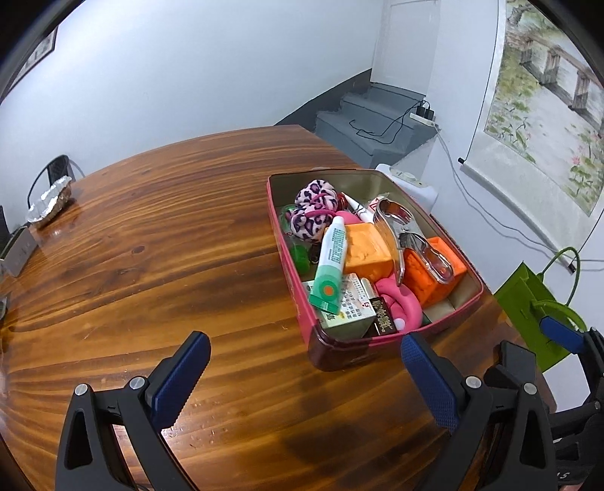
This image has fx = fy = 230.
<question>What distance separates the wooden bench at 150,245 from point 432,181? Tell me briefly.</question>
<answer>About 56.5 inches.</answer>
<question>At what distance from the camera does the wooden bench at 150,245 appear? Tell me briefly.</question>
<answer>Depth: 10.7 inches.</answer>
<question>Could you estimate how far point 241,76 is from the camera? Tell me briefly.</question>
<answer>Close to 48.6 inches.</answer>
